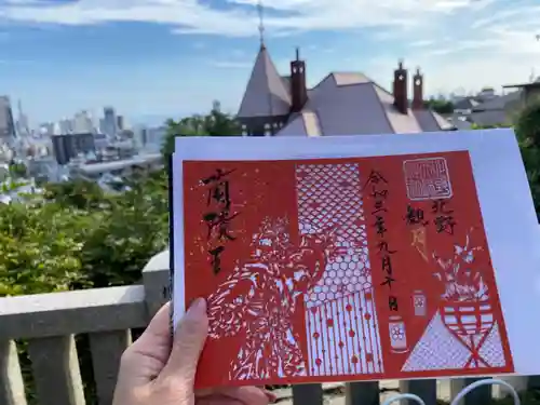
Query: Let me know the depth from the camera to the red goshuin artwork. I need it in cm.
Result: 54.1
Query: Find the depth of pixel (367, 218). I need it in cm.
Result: 55.3
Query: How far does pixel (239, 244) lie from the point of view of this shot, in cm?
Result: 54.1
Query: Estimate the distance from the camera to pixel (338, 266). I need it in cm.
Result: 54.2
